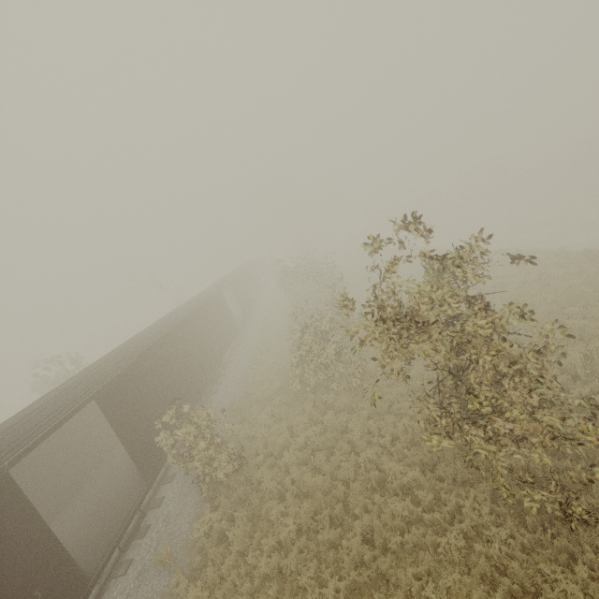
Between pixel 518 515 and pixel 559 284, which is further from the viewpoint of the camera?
pixel 559 284

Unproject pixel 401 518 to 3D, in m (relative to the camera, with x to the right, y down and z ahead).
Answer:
(2.55, 5.47, 7.46)

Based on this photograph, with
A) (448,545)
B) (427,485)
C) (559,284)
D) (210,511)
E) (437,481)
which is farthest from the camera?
(559,284)

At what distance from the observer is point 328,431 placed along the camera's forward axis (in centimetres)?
1081

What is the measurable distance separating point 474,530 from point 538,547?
113 centimetres

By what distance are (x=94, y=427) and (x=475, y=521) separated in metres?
13.8

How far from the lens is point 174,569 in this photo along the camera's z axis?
26.9ft

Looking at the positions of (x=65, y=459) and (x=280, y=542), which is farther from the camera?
(x=65, y=459)

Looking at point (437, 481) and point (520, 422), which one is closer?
point (520, 422)

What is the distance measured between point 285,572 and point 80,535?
610 cm

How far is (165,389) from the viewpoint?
40.7ft

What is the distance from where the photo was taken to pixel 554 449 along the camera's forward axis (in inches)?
302

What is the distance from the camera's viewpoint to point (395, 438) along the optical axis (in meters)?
10.2

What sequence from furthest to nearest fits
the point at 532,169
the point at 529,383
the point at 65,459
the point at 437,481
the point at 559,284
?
the point at 532,169 > the point at 559,284 > the point at 65,459 > the point at 437,481 > the point at 529,383

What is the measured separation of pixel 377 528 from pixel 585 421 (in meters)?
5.01

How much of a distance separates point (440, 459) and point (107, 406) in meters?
10.2

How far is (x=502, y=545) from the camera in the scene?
6.32 metres

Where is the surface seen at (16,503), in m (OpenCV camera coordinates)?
(-5.93, 4.26, 6.27)

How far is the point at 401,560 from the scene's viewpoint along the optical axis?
268 inches

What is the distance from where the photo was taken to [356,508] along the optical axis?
825 cm
